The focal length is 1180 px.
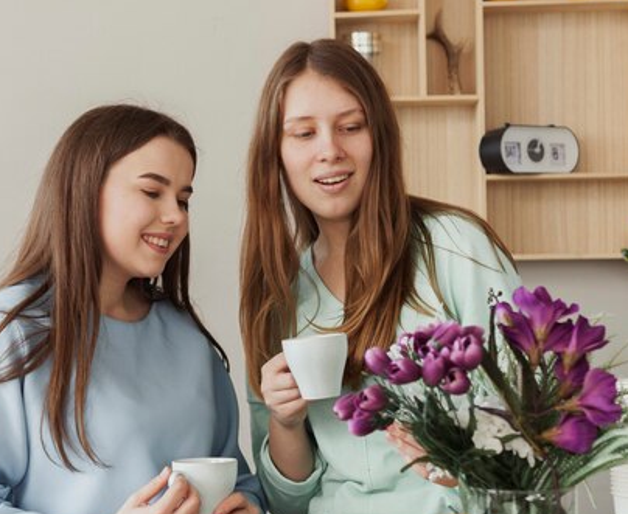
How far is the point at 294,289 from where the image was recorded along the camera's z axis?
181 centimetres

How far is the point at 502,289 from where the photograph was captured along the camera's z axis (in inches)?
67.3

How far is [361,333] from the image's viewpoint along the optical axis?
168 cm

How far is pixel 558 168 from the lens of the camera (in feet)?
10.7

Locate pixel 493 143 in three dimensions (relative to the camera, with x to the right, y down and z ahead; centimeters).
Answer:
(48, -31, 319)

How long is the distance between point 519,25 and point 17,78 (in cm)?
145

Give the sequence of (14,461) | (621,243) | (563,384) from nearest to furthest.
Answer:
1. (563,384)
2. (14,461)
3. (621,243)

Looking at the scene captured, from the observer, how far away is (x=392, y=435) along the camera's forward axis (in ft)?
4.12

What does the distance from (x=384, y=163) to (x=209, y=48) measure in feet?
5.73

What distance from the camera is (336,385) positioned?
4.74 ft

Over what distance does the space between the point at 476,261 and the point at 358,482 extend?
1.17 ft

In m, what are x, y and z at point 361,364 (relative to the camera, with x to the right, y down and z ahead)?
(0.07, 0.15, 1.64)

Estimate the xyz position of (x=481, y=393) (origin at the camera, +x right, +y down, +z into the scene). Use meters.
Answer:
(0.17, 0.14, 1.22)

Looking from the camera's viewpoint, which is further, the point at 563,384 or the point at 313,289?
the point at 313,289

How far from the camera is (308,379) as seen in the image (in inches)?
56.3

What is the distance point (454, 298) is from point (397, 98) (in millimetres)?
1567

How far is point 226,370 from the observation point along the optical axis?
1849 millimetres

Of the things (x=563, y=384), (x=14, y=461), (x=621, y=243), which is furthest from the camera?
(x=621, y=243)

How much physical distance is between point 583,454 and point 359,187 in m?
0.72

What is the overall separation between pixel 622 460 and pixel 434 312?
2.00ft

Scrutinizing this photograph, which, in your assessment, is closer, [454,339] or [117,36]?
[454,339]

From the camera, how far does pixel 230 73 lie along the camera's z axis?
11.2 ft

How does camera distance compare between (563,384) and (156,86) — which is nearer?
(563,384)
